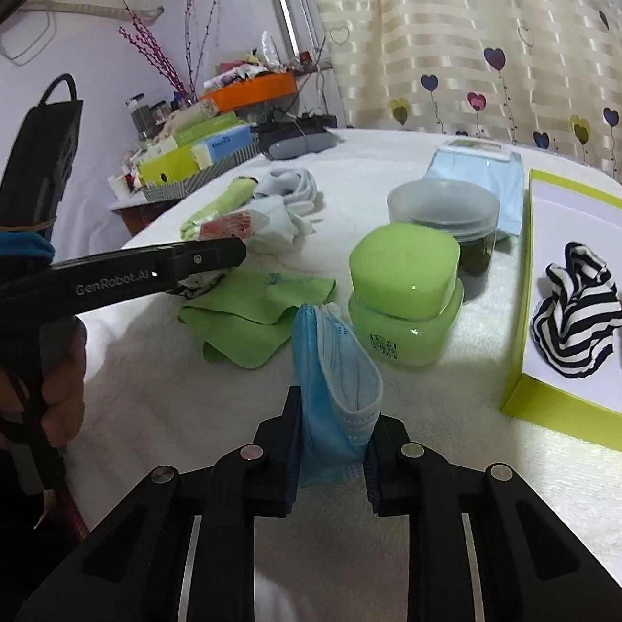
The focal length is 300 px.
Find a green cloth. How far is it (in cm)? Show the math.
Pixel: (242, 320)
Edges: (202, 348), (308, 277)
Size in pixels = √((308 - 202)² + (348 - 277)²) = 128 px
Physical size ≈ 8.8 cm
Depth = focal length × physical size / size in pixels = 300 × 8.8 / 128 = 20.6 cm
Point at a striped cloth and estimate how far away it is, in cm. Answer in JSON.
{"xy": [574, 325], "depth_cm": 10.4}
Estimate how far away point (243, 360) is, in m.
0.171
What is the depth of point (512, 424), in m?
0.114
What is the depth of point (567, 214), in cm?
22.0
